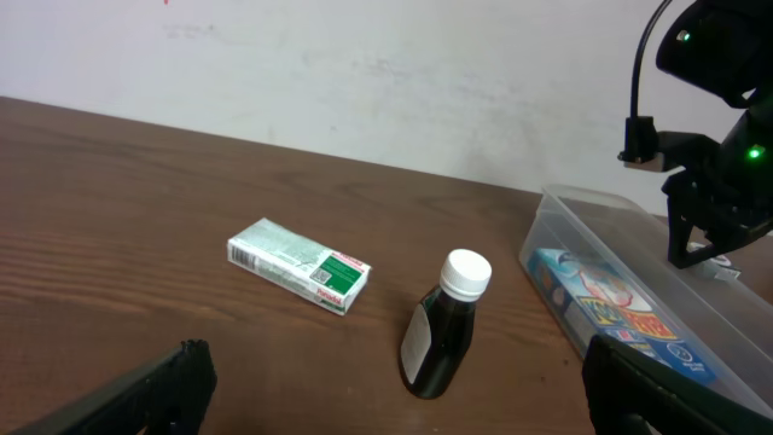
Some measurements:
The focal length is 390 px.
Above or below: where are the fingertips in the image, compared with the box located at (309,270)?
Below.
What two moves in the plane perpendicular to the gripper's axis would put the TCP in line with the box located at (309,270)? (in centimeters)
Left: 6.7 centimeters; down: 11.5 centimeters.
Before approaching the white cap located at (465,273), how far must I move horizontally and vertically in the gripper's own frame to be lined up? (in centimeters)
Right: 4.8 centimeters; down: 6.6 centimeters.
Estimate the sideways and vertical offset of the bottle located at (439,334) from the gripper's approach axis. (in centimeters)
Right: 3.4 centimeters; down: 11.2 centimeters.
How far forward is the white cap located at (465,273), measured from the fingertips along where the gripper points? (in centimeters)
13.3 centimeters.
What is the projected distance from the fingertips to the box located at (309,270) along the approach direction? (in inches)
8.3 inches.
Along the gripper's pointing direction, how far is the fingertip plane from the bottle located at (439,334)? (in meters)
0.130 meters.
